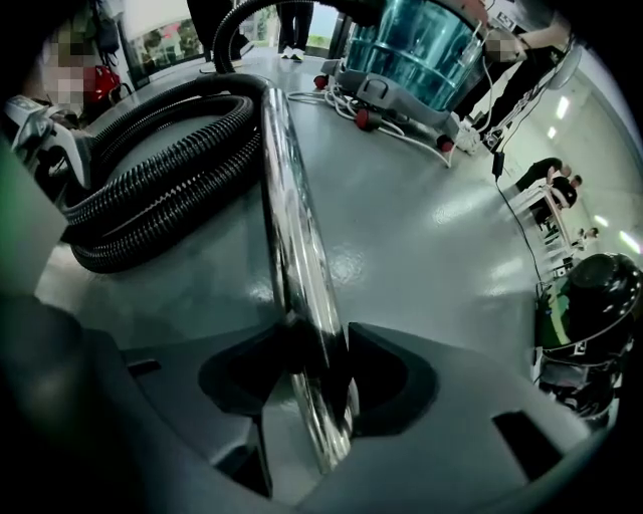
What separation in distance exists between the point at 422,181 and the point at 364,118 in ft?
0.594

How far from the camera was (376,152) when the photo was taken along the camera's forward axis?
10.94 inches

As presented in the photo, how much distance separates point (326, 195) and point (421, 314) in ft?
0.675

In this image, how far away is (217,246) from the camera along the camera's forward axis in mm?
155

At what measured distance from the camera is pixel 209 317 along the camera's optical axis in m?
0.125

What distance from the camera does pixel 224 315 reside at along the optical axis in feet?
0.424

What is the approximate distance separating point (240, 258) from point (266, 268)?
1.27 inches

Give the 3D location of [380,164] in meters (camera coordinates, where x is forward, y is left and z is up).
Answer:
(0.263, -0.123, 0.170)

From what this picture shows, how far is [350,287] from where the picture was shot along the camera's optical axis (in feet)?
0.540

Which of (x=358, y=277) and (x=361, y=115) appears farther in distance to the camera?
(x=361, y=115)

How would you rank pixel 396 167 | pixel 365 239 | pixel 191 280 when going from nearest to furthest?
pixel 191 280 → pixel 365 239 → pixel 396 167

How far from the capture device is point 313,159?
0.768ft

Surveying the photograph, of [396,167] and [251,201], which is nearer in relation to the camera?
[251,201]

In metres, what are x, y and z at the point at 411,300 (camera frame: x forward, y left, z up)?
(0.170, -0.119, -0.064)

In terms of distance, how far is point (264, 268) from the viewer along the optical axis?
15.3 cm

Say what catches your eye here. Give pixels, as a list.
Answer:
- cleaner (422, 51)
- chrome wand tube (292, 232)
- hose (162, 172)

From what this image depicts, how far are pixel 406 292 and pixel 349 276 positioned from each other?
0.080 m

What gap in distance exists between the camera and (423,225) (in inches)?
8.73
